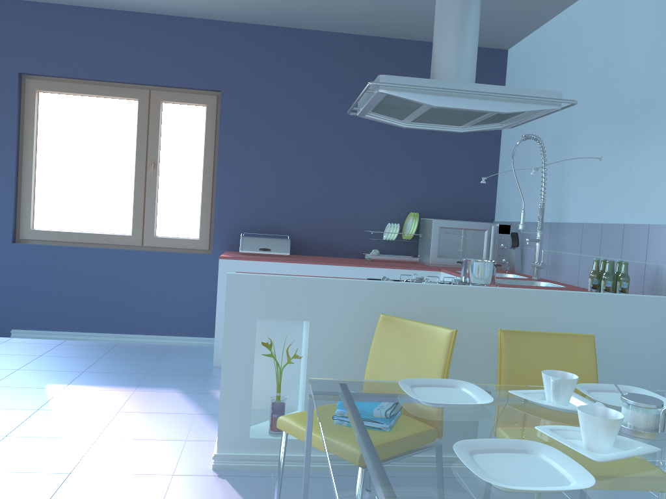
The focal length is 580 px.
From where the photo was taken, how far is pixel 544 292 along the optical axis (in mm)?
2461

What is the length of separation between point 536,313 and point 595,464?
4.51 ft

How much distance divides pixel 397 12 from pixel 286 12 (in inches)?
31.0

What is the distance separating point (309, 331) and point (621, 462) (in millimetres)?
1380

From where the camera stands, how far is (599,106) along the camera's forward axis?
326 cm

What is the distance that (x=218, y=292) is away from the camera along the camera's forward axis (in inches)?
153

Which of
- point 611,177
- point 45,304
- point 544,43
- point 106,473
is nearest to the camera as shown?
point 106,473

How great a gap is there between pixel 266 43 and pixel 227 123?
685mm

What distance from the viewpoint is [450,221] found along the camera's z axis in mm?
4270

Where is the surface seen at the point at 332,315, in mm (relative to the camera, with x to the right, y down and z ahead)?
(-1, 271, 2370)

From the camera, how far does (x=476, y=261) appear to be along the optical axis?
2581 millimetres

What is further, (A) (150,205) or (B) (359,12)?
(A) (150,205)

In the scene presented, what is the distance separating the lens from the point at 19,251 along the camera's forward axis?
4318 mm

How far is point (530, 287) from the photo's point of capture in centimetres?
310

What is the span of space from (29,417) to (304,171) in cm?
256

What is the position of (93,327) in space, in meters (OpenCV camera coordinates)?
(-1.83, 0.60, 4.41)

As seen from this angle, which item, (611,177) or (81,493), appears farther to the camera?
(611,177)

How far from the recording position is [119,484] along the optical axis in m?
2.16

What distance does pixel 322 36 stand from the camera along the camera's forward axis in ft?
14.7

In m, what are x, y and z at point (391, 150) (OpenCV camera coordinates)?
(0.46, -0.79, 4.57)

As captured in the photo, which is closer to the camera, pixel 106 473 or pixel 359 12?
pixel 106 473

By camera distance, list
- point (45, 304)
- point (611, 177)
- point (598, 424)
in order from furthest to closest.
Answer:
point (45, 304) > point (611, 177) > point (598, 424)

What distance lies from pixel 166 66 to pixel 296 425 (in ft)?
11.1
